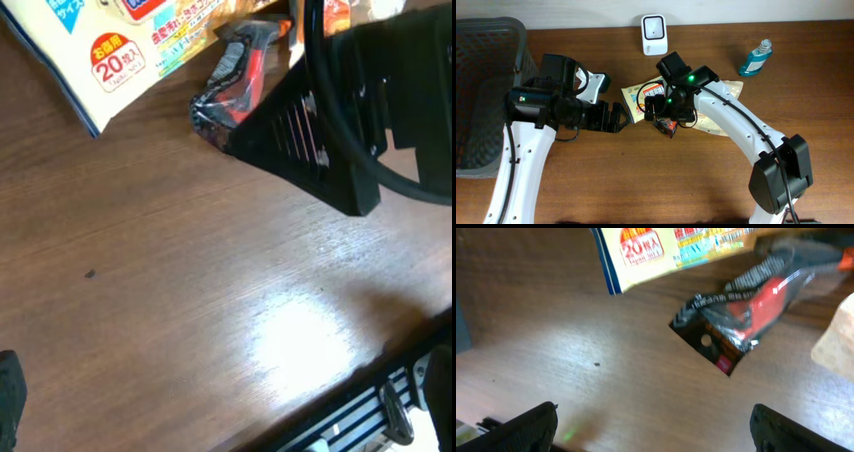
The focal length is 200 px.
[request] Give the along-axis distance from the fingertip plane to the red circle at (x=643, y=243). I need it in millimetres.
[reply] 114 millimeters.
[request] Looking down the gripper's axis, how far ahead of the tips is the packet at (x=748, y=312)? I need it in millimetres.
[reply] 72 millimeters.
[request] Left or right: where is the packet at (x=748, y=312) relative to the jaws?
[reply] Right.
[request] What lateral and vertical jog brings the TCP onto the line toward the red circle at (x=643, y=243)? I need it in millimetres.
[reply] Left: 9 millimeters, up: 74 millimeters.
